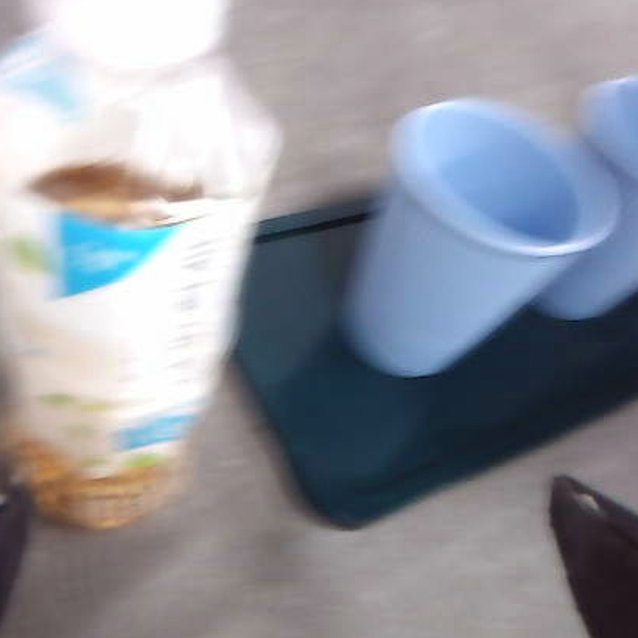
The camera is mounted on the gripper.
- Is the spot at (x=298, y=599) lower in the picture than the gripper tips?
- Yes.
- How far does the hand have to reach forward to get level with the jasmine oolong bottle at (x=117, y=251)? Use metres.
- About 0.027m, forward only.
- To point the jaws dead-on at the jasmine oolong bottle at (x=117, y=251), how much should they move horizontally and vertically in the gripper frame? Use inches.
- To center the jasmine oolong bottle at (x=117, y=251) on the tool axis, the gripper moves 1.4in to the left and 1.5in up.
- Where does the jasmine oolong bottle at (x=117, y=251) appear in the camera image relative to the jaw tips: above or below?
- In the camera image, the jasmine oolong bottle at (x=117, y=251) is above the jaw tips.
